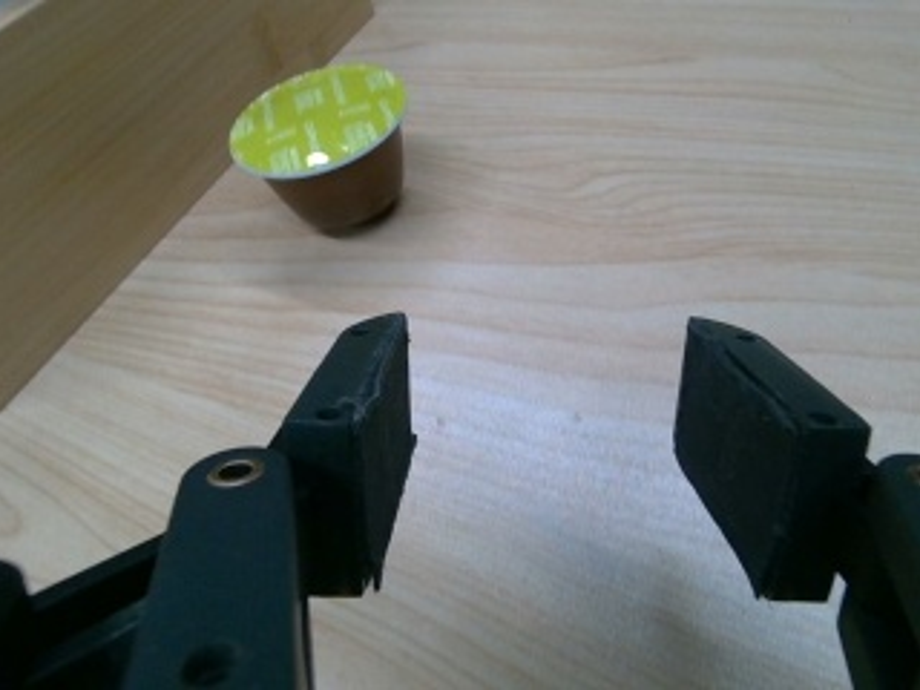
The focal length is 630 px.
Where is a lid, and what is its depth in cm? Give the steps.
Position in the image: (323, 119)
Edges: (231, 150), (403, 93)
Size in the image = sqrt((403 - 231)^2 + (150 - 93)^2) = 181 px
True size ≈ 5.1 cm
Distance from the camera = focal length * true size / size in the image = 630 * 5.1 / 181 = 17.8 cm
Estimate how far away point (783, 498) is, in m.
0.071
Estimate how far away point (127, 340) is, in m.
0.189
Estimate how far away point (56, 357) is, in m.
0.190
